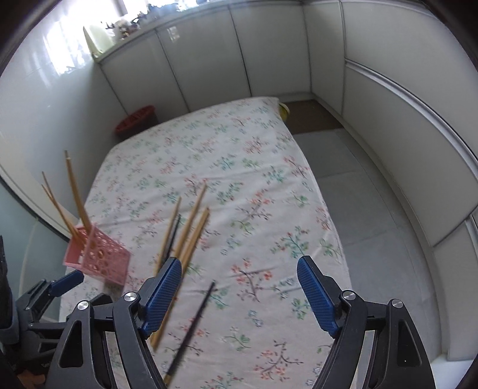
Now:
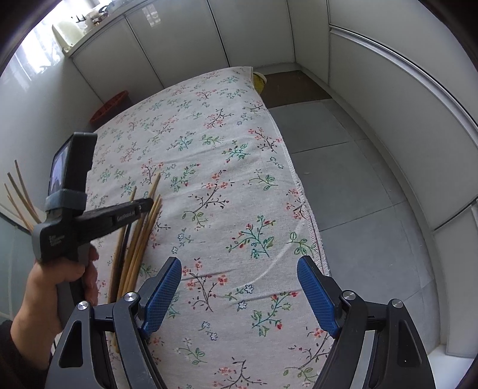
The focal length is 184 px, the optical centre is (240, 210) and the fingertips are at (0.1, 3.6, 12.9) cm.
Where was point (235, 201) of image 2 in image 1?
[276, 214]
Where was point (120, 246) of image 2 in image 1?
[164, 248]
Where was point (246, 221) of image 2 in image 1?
[286, 230]
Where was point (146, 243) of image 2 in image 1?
[195, 246]
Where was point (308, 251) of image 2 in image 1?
[334, 254]
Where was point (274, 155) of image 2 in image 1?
[305, 180]
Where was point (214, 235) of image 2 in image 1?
[260, 240]
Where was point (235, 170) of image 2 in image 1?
[275, 190]
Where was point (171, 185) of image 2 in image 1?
[218, 198]
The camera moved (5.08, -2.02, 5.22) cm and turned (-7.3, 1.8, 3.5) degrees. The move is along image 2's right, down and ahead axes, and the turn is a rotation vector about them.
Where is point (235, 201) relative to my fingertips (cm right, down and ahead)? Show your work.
In image 1: (276, 214)
Lens distortion: small
With the camera's turn undone = (276, 214) rotated by (7.3, -1.8, -3.5) degrees = (270, 189)
Disparity in x = 270 - 235 = 35 px
Pixels from centre = 270 - 240 = 30 px
Depth = (focal length * move right - pixels from centre * move ahead) / disparity = (184 * 5.08 - 30 * 5.22) / 35 = (934.72 - 156.6) / 35 = 778.12 / 35 = 22.2 cm
Right of the camera = (x - centre x) * depth / focal length = (235 - 240) * 22.2 / 184 = -0.6 cm
Down from the camera = (y - centre y) * depth / focal length = (201 - 210) * 22.2 / 184 = -1.1 cm
From the fingertips = (right, down, depth) - fingertips = (-0.6, -1.1, 22.2) - (0.1, 3.6, 12.9) = (-0.7, -4.7, 9.3) cm
Is that point where the fingertips would close? no
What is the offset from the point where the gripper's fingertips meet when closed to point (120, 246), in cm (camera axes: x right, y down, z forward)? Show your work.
In image 1: (164, 248)
Lens distortion: too large to triangulate
Depth ≈ 22.9 cm
Right of the camera ≈ -17.9 cm
Down from the camera ≈ 5.4 cm
From the fingertips = (right, down, depth) - fingertips = (-17.9, 5.4, 22.9) - (0.1, 3.6, 12.9) = (-18.0, 1.8, 10.0) cm
Is that point where the fingertips would close? no
